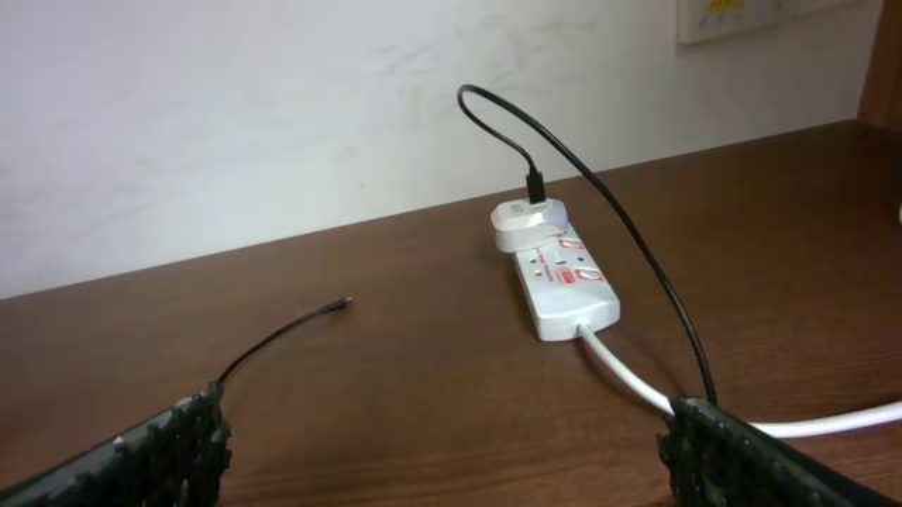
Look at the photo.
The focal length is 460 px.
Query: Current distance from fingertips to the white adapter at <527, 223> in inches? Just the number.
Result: 13.3
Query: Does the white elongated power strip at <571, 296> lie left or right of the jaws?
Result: right
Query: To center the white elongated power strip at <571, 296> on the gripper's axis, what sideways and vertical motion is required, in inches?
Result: right by 3.7 / down by 4.2
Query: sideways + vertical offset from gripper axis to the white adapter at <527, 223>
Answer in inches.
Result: right by 2.8 / down by 3.1
